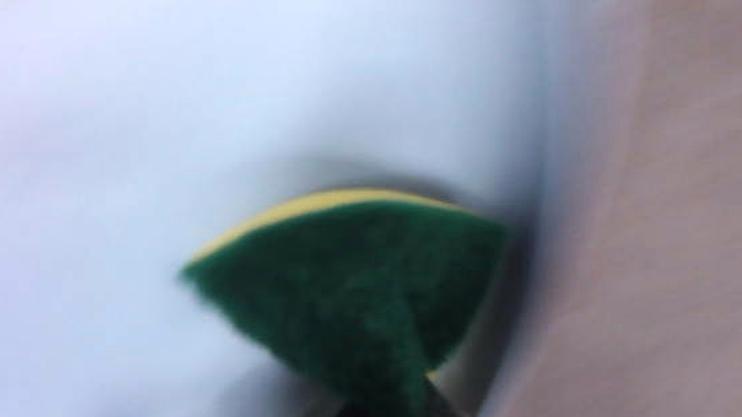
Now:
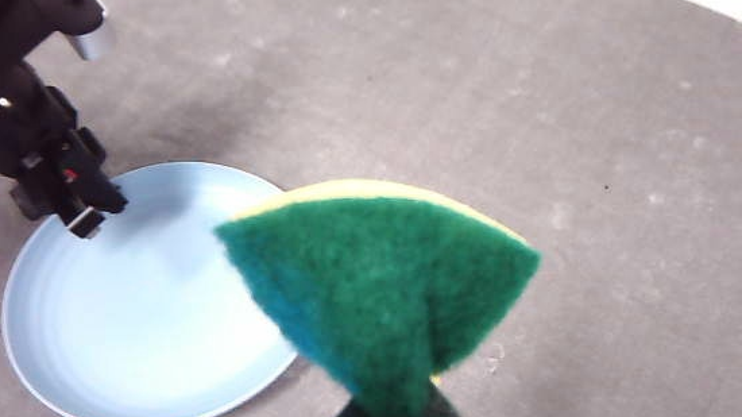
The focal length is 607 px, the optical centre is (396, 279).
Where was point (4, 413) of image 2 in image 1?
out of view
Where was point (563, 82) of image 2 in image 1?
out of view
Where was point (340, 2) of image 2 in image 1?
out of view
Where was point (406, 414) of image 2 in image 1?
on the gripper
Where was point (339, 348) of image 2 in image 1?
moved
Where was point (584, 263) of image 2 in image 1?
[608, 83]
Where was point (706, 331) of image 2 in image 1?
[738, 191]
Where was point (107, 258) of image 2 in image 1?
out of view
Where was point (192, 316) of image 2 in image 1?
out of view
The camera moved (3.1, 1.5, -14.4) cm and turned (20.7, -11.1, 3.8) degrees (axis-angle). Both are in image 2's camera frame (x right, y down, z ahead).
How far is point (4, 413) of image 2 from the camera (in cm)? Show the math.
Match in image 1: out of view, so can't triangulate
Depth ≈ 37.1 cm
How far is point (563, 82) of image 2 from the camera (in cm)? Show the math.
Match in image 1: out of view, so can't triangulate
Depth ≈ 56.4 cm
